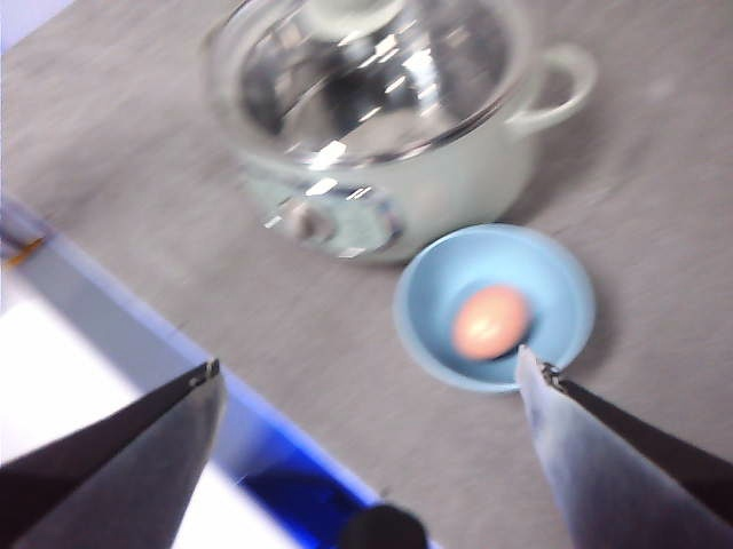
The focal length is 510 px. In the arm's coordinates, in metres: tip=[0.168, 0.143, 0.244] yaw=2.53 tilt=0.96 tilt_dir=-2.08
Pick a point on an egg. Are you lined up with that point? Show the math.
Egg: pixel (491, 321)
Going straight down, the gripper lands at: (427, 515)
Gap right in the image ≈ 0.052 m
Gap up in the image ≈ 0.112 m
Image right, in the arm's axes = (cos(yaw), sin(yaw)) = (cos(2.53), sin(2.53)) = (-0.819, 0.574)
Image up, in the arm's axes = (-sin(yaw), cos(yaw)) = (-0.574, -0.819)
Move = gap right × image right + gap up × image up = 0.052 × (-0.819, 0.574) + 0.112 × (-0.574, -0.819) = (-0.107, -0.062) m
Goal = tip + move = (0.168, 0.143) + (-0.107, -0.062) = (0.061, 0.081) m
Length of the move = √((-0.107)² + (-0.062)²) = 0.124 m
Lined up (within 0.02 m)? 0.124 ≥ 0.02, so no
